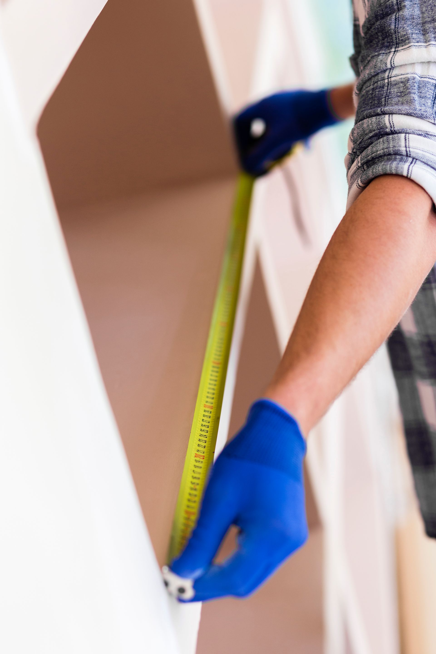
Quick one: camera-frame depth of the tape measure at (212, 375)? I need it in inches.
38.9 inches
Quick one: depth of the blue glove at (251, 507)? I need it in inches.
29.4 inches
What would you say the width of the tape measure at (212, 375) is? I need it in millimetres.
26 millimetres
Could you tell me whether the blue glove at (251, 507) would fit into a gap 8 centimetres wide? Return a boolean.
False
